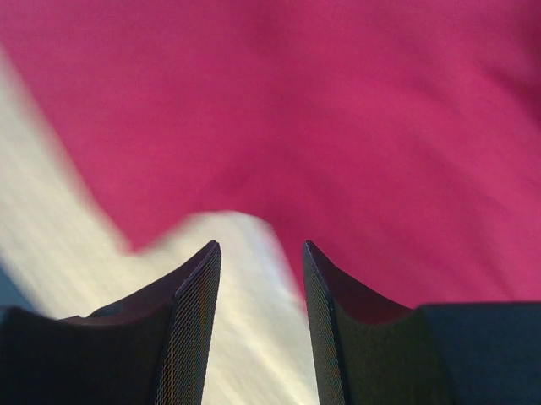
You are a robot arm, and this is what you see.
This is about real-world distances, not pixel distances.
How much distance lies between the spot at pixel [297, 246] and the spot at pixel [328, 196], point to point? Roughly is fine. 36 millimeters
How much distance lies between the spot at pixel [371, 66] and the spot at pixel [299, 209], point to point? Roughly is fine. 81 millimeters
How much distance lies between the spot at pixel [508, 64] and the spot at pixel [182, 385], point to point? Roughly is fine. 178 millimeters
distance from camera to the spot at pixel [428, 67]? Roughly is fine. 150 millimeters
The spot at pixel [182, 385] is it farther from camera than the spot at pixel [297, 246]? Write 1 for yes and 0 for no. 0
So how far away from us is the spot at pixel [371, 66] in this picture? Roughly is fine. 157 millimeters
